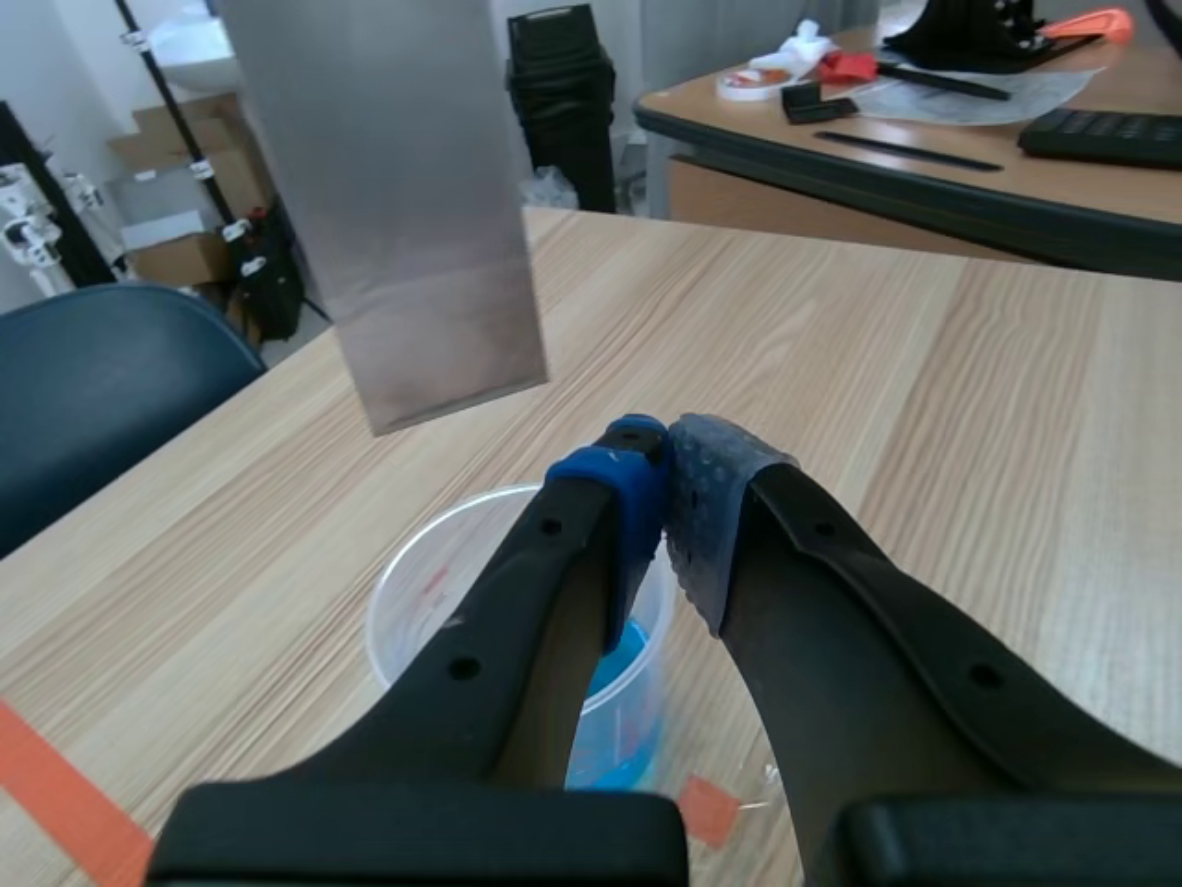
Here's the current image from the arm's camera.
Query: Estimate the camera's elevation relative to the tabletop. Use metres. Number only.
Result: 0.253
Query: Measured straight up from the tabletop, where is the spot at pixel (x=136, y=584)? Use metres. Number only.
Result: 0.000
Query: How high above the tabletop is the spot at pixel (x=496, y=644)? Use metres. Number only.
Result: 0.194
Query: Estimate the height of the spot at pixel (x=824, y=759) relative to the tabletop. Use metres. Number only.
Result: 0.168
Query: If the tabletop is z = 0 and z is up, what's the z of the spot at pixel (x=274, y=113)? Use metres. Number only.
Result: 0.226
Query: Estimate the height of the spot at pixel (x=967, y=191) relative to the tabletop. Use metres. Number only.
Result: 0.020
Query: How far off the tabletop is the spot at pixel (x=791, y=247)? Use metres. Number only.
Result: 0.000
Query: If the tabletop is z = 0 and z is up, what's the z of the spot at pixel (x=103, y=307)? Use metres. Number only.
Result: 0.060
